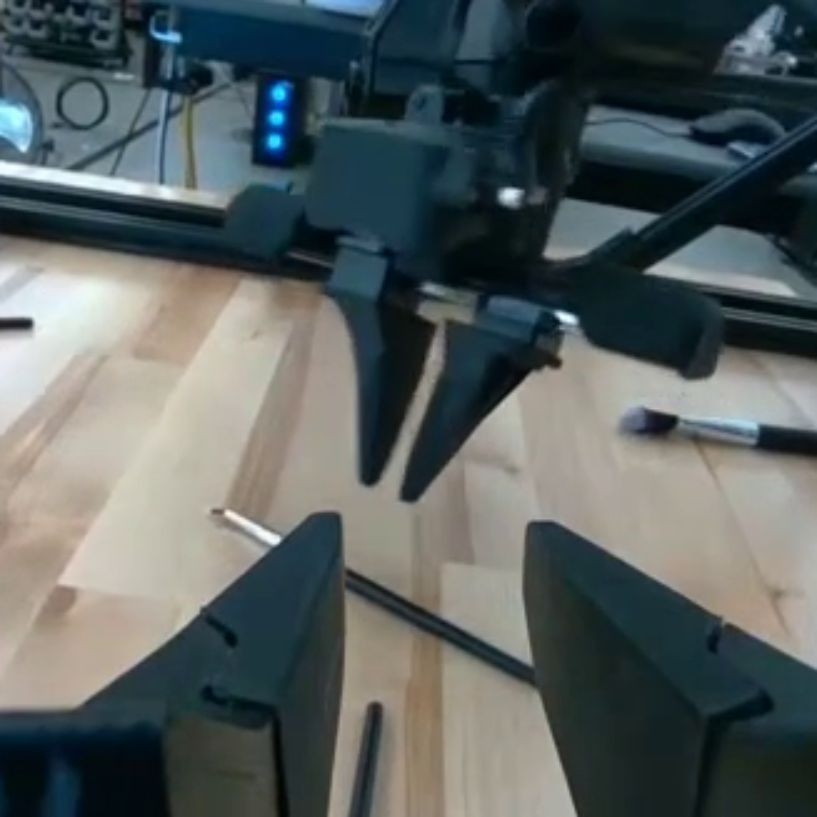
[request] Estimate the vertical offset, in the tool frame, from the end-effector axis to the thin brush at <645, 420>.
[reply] 94 mm down
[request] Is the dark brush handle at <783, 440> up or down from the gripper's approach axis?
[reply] down
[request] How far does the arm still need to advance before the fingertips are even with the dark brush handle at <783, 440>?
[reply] 302 mm
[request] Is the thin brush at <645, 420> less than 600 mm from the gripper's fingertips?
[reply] yes
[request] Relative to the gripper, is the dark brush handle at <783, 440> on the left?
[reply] no
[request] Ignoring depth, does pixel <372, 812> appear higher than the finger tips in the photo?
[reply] no
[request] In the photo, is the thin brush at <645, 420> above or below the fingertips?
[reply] above
